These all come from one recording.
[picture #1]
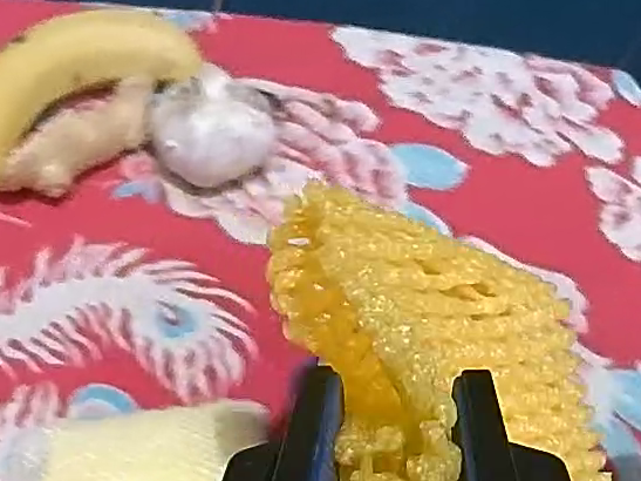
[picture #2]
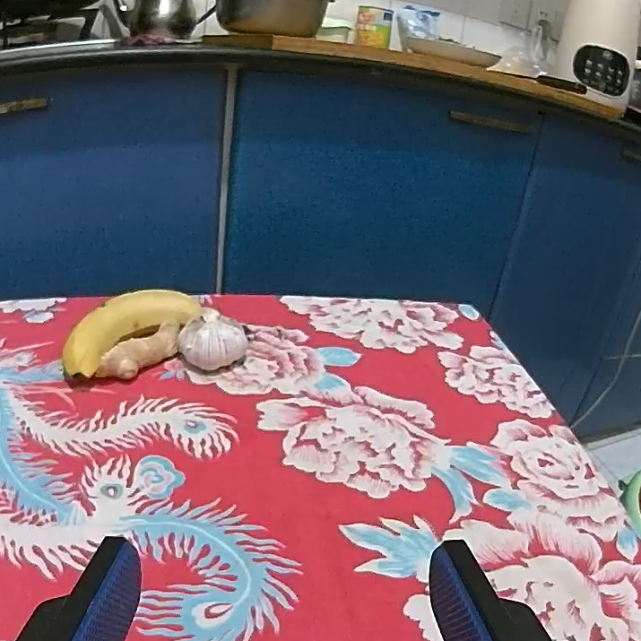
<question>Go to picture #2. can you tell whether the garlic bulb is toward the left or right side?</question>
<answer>left</answer>
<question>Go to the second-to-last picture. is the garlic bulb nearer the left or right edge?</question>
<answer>left</answer>
